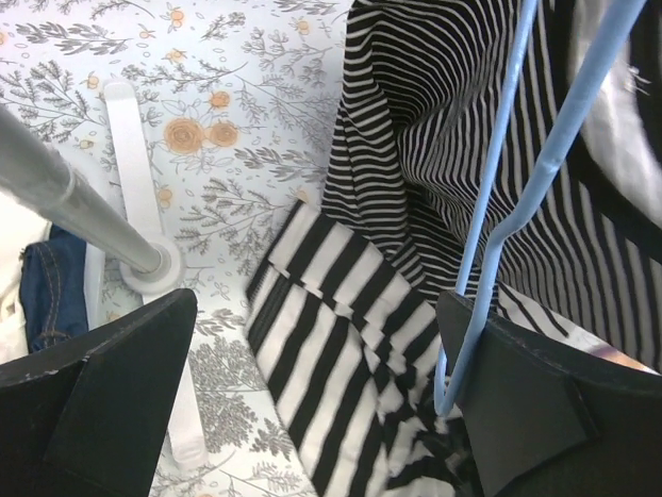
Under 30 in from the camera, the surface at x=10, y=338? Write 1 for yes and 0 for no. 1
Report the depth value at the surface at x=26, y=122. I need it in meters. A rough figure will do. 0.40 m
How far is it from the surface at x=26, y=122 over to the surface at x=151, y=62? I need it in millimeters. 138 mm
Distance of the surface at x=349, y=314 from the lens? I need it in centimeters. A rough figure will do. 42 cm
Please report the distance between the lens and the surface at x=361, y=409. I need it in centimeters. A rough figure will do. 41 cm
